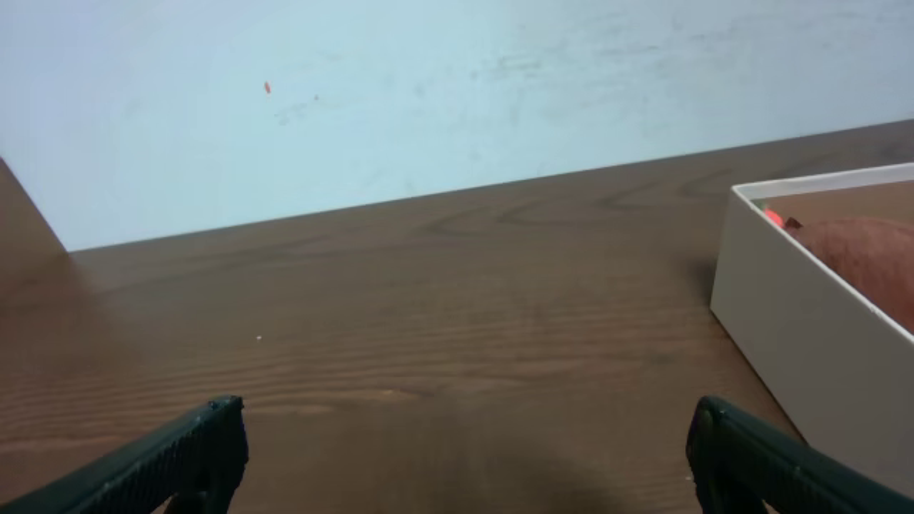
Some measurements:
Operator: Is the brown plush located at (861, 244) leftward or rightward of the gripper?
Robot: Confirmed: right.
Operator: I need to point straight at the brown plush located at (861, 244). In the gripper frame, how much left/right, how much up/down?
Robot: The in-plane displacement from the gripper axis to the brown plush located at (861, 244) amounts to 21.8 cm right and 3.1 cm down.
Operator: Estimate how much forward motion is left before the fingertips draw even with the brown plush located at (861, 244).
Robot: The brown plush located at (861, 244) is 15.6 cm ahead.
